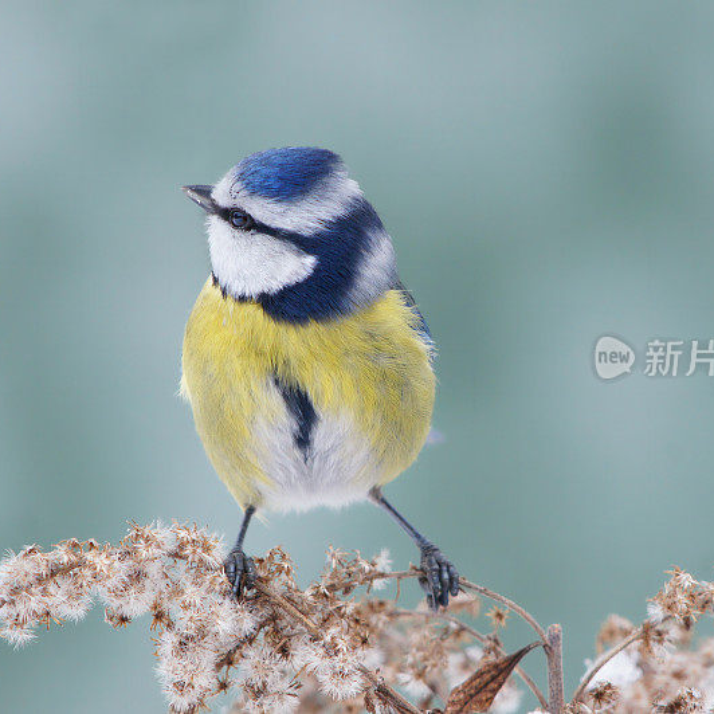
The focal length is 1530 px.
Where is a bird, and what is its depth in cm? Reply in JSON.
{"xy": [305, 352], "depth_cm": 29.7}
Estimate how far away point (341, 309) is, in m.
0.299
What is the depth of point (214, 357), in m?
0.305
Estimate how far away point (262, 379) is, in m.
0.300
